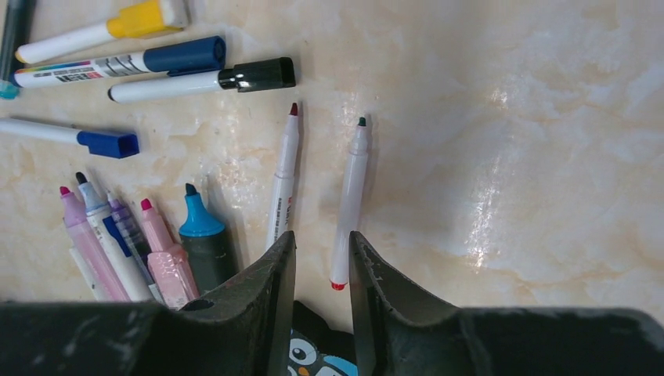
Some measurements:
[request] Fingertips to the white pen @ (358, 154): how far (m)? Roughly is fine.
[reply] About 0.04 m.
